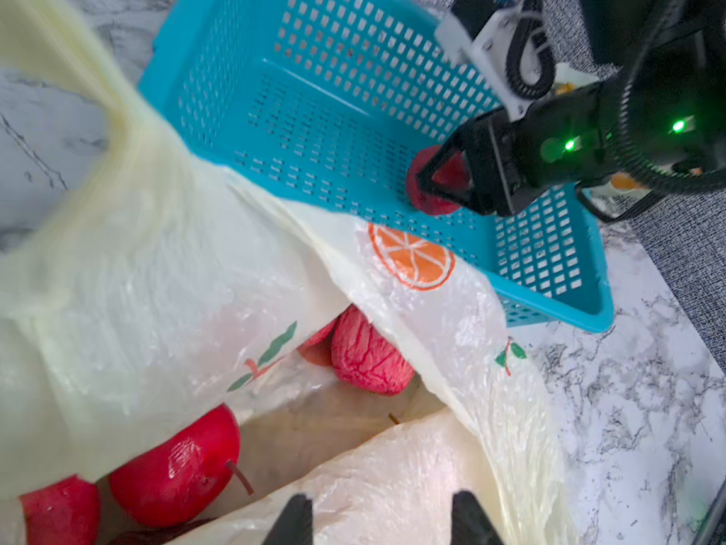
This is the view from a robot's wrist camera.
Depth estimate for point 342,355, please. Roughly is fine. Tell me briefly.
Approximately 0.28 m.
How distant is point 342,355 from point 544,93? Roughly is fine. Tell me briefly.
I'd say 0.21 m.
Please report the distance between the lens and point 425,96. Roughly is fine. Tell me briefly.
0.45 m from the camera.
From where this photo was taken, how far away is point 172,502? Roughly is fine. Tell me briefly.
Maybe 0.20 m.
How far does point 512,63 sit from point 425,96? Roughly is fine. Tell me briefly.
My estimate is 0.20 m.
